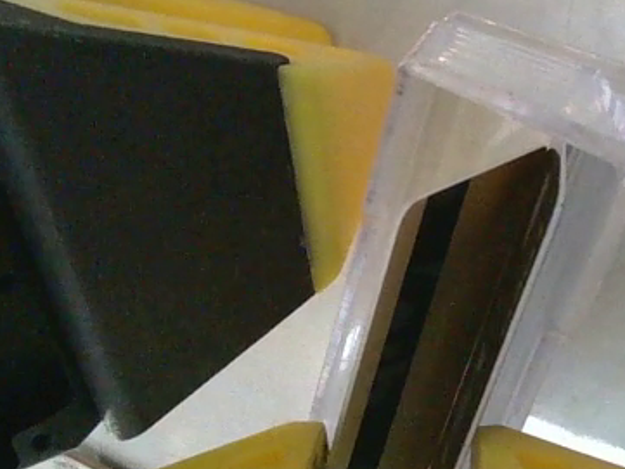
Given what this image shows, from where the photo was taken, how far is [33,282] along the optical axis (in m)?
0.090

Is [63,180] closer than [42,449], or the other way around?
[63,180]

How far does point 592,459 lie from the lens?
0.076 m

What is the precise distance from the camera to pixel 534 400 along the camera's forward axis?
138 mm

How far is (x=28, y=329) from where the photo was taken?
0.092 m

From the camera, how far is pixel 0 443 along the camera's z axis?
9.9cm

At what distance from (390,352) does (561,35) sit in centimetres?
6.4

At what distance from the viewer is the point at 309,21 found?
0.462ft

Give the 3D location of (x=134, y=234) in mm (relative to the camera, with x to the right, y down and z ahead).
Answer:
(-22, 0, 87)

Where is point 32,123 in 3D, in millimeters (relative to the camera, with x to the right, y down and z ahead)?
(-30, -12, 77)

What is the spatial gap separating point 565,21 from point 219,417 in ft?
0.463

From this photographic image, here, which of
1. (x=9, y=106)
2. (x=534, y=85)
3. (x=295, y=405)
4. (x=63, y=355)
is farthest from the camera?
(x=295, y=405)

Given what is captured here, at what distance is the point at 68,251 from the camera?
8.5 centimetres

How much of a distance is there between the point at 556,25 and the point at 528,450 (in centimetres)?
7.5

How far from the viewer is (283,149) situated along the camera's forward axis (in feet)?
0.299

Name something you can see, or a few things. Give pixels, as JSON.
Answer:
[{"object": "credit cards", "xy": [438, 289]}]

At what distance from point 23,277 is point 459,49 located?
85mm

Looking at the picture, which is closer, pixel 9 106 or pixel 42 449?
pixel 9 106
